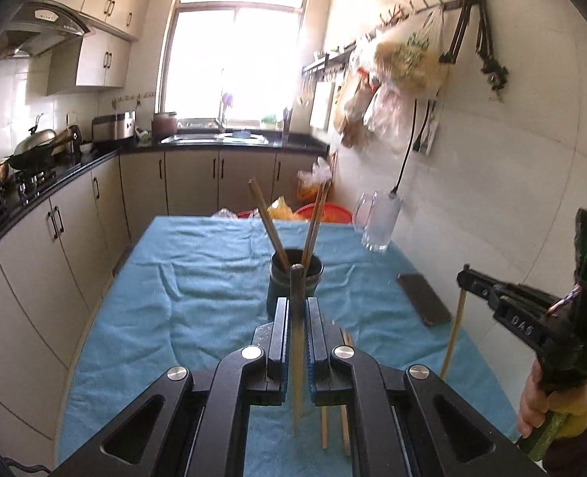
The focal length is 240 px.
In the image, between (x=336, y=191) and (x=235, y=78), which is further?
(x=235, y=78)

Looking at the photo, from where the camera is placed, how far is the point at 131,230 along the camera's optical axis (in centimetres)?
154.1

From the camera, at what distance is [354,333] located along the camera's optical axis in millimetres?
384

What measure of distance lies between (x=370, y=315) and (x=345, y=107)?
93.5cm

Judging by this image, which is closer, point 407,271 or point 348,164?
point 407,271

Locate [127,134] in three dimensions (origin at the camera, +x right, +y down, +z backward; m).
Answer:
(-1.133, -0.709, -1.252)

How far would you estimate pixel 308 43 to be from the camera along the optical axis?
1547 millimetres

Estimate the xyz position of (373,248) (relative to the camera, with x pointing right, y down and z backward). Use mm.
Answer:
(221, 29, -650)

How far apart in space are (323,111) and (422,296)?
1.47m

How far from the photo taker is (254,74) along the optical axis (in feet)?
5.62

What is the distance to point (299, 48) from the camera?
61.70 inches

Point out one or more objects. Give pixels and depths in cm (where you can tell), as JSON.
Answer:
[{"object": "dark round holder", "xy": [277, 291], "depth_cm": 35.9}, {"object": "wooden chopstick", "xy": [296, 393]}]

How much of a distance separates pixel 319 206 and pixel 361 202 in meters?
0.28

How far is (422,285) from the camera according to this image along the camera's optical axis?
509mm

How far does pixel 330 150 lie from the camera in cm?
151.2

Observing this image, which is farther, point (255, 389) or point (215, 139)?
point (215, 139)

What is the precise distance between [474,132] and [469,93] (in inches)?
4.88

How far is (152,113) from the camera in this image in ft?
5.22
